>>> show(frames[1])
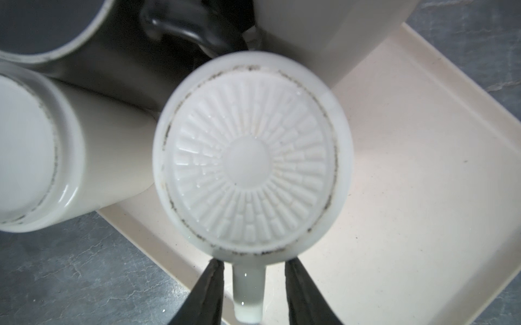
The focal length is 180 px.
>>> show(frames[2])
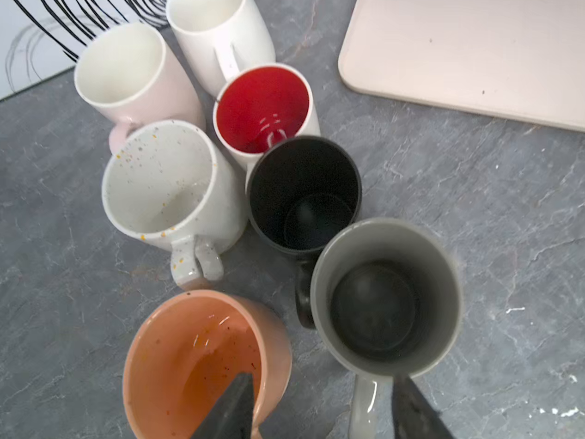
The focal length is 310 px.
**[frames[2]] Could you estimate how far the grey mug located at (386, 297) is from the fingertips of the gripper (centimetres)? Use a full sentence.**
The gap from the gripper tips to the grey mug located at (386, 297) is around 18.6 cm.

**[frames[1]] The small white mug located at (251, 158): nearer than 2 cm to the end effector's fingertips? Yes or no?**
No

